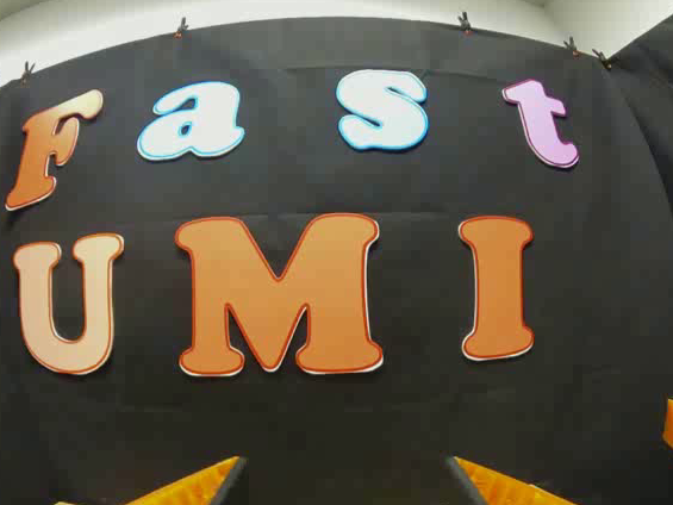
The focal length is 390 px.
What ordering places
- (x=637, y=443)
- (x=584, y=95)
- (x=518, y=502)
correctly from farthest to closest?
(x=584, y=95) → (x=637, y=443) → (x=518, y=502)

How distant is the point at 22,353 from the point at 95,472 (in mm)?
367

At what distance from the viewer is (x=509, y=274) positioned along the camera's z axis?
0.74m

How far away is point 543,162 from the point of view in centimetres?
81.9

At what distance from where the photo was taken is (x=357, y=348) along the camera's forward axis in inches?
27.43

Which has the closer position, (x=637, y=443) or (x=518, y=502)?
(x=518, y=502)

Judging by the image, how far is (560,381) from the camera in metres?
0.69

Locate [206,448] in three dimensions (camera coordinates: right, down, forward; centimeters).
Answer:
(-26.6, 43.8, 63.9)

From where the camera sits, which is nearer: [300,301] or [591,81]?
[300,301]

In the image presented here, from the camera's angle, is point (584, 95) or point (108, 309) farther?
point (584, 95)

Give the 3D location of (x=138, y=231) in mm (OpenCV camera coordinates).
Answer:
(-413, -60, 725)

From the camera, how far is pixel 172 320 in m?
0.69

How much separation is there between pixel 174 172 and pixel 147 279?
265 mm

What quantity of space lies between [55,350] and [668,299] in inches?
61.37

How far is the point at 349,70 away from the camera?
2.765 feet

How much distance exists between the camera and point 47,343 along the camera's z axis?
2.163 feet

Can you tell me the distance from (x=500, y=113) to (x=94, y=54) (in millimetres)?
1185

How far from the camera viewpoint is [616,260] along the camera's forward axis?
30.28 inches

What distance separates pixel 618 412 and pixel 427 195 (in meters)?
0.77

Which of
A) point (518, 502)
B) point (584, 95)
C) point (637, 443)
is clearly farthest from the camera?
point (584, 95)

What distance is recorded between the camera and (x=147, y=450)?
627 mm

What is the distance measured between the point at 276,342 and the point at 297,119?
0.54m

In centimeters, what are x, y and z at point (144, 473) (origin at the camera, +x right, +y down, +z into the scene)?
(-42.2, 52.2, 61.3)
